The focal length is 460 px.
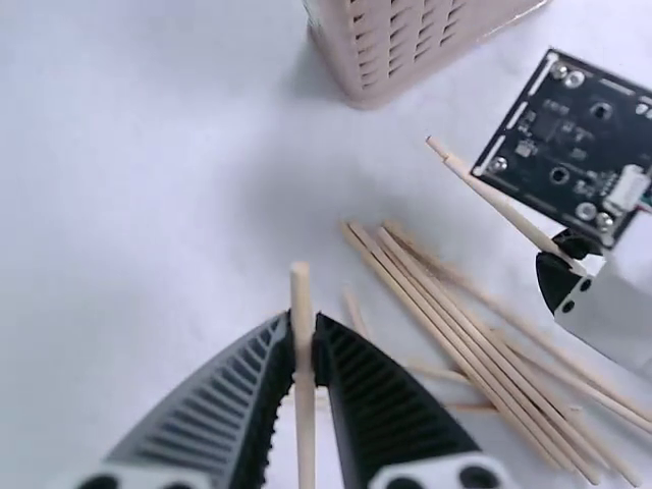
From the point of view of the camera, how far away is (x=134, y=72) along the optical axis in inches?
11.71

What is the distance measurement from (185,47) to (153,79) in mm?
29

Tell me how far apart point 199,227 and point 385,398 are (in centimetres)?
21.7

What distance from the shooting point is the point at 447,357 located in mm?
276

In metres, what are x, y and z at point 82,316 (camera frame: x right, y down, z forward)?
(-0.156, 0.051, 0.309)

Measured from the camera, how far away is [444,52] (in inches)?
10.03

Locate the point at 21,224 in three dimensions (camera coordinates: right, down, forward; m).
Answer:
(-0.200, -0.010, 0.316)

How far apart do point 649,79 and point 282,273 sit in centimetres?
23.0

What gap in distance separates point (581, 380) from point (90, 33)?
36.8 centimetres

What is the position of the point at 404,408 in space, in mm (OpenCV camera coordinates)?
(18, 35, 97)

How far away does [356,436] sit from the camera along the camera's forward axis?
0.296ft

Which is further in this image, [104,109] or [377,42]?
[104,109]

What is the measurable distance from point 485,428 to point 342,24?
0.238 metres

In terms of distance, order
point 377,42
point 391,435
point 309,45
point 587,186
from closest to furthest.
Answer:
point 391,435 < point 587,186 < point 377,42 < point 309,45

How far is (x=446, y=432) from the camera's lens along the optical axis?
90mm

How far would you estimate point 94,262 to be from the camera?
30.7cm

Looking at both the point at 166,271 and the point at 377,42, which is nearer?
the point at 377,42

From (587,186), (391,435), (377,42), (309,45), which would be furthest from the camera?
(309,45)

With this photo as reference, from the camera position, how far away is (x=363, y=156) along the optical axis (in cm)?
26.8

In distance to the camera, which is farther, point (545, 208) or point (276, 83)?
point (276, 83)

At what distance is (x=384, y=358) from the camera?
0.114 metres

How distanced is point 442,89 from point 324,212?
3.76 inches

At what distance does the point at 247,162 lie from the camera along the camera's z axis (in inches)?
11.26
